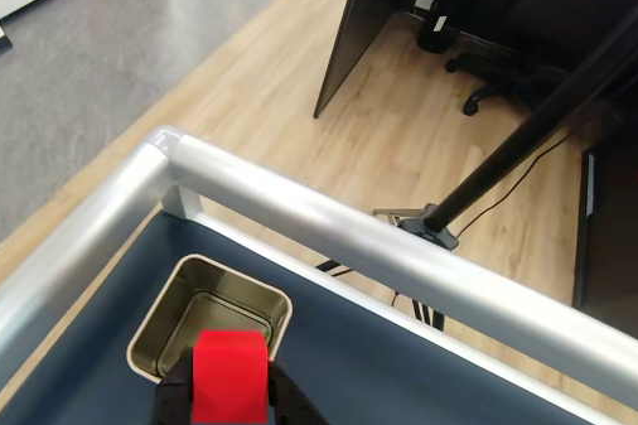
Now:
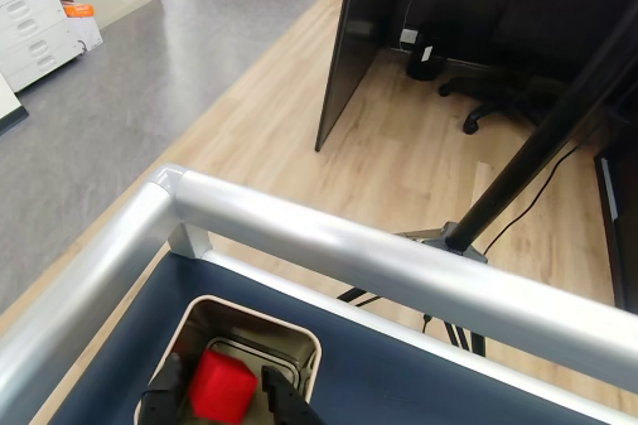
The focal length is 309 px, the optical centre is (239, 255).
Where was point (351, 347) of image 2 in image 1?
[323, 312]
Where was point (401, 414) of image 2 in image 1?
[357, 369]
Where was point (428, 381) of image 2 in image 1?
[383, 344]
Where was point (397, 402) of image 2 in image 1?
[355, 359]
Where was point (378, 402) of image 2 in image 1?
[339, 358]
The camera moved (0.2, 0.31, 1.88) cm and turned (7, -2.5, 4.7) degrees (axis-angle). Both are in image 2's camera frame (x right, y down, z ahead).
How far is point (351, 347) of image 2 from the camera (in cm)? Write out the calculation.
Match in image 1: (323, 312)
Lens distortion: small
With the camera's turn undone = (323, 312) rotated by (-7, 2.5, -4.7) degrees = (347, 345)
Shift in x = 347 − 351 = -4 px, too small to triangulate
Depth ≈ 22.9 cm
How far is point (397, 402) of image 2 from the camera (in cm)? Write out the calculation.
Match in image 1: (355, 359)
Lens distortion: small
With the camera's turn undone = (355, 359) rotated by (-7, 2.5, -4.7) degrees = (387, 394)
Shift in x = 387 − 397 = -10 px
Pixels from centre = 387 − 239 = 148 px
Depth = (focal length × move right − pixels from centre × move ahead) ÷ shift = (309 × 0.2 − 148 × 1.88) ÷ (-10) = (61.8 − 278.24) ÷ (-10) = -216.44 ÷ (-10) = 21.6 cm
